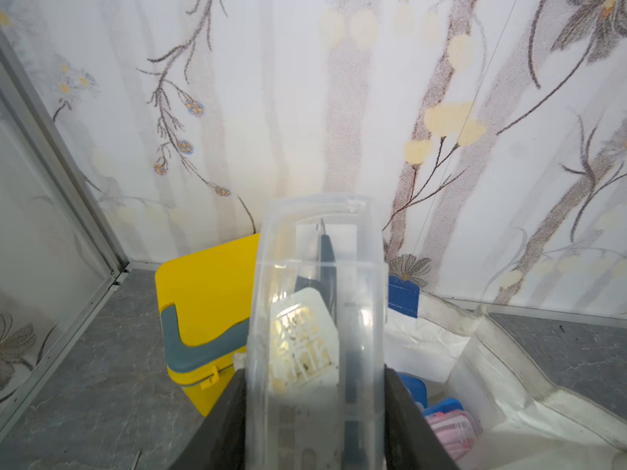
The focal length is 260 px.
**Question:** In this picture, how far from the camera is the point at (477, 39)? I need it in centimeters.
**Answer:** roughly 29.5 cm

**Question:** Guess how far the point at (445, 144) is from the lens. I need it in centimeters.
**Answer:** roughly 36.9 cm

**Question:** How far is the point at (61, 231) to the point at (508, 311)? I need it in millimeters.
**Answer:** roughly 804 mm

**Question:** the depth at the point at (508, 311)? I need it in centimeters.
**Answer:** roughly 50.3 cm

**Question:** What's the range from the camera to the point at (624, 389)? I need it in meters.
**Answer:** roughly 0.419 m

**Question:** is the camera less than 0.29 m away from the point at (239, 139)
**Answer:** no

